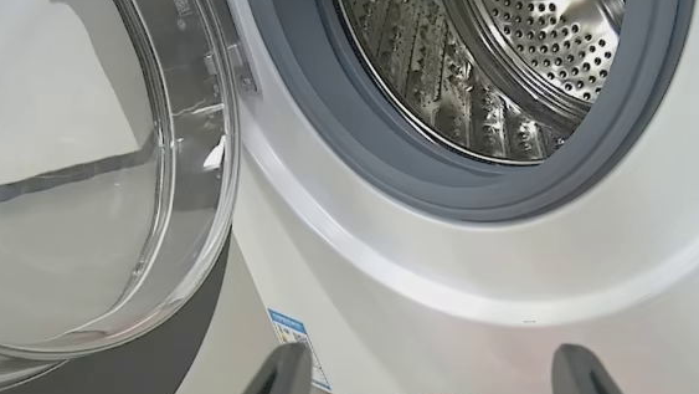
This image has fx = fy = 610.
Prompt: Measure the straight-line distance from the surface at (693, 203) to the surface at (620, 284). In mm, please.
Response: 79 mm

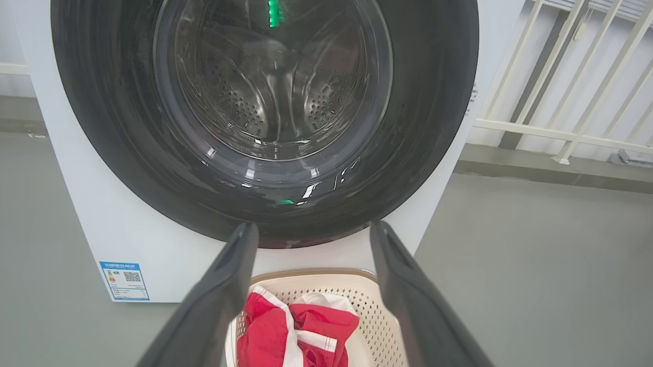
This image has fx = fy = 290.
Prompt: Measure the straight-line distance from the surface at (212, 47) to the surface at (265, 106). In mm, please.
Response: 105 mm

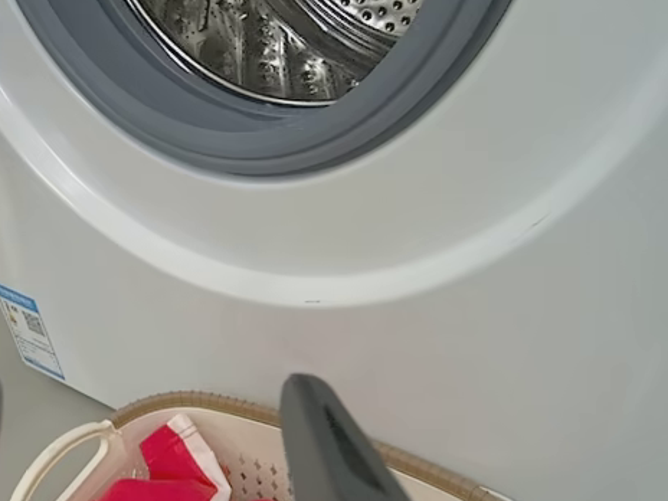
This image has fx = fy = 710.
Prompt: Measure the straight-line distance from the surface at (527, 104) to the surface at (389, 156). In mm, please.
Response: 73 mm

